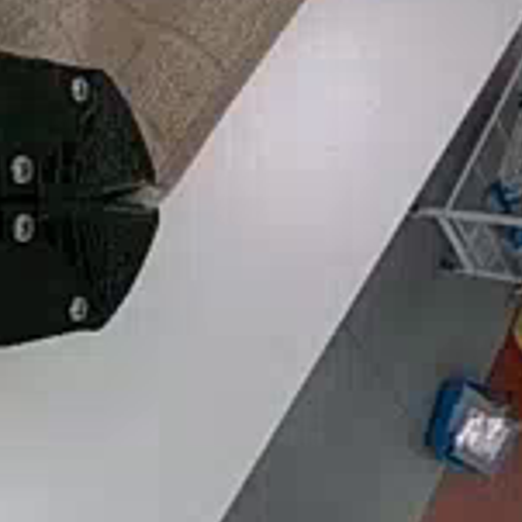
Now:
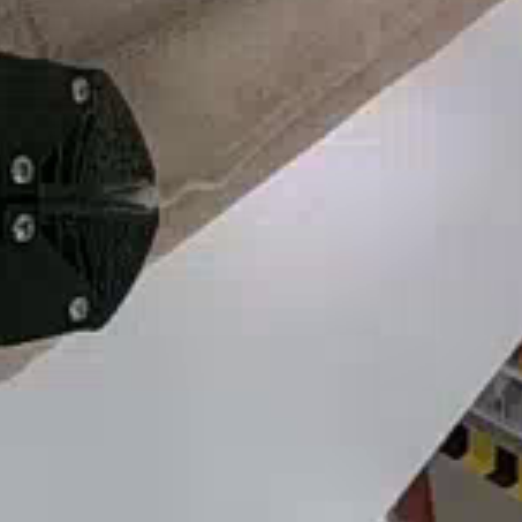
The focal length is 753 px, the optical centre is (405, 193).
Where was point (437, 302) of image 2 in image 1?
[343, 8]
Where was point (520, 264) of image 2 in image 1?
out of view
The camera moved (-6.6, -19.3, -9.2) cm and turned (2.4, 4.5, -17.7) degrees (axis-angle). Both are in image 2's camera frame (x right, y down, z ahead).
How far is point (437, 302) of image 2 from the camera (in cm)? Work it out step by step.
Same point in image 1: (343, 8)
Lens distortion: small
Without the rotation = (343, 8) rotated by (-2.4, -4.5, 17.7) degrees = (339, 21)
Parallax in y = 21 - 302 = -281 px
Pixels from centre = 21 - 193 = -172 px
Depth = (focal length · move down - pixels from centre · move ahead) / parallax = (753 · (-19.3) - (-172) · (-9.2)) / (-281) = (-14532.9 - 1582.4) / (-281) = -16115.3 / (-281) = 57.3 cm
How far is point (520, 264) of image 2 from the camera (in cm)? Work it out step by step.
Same point in image 1: out of view, so can't triangulate
Depth by eye ≈ 67.2 cm
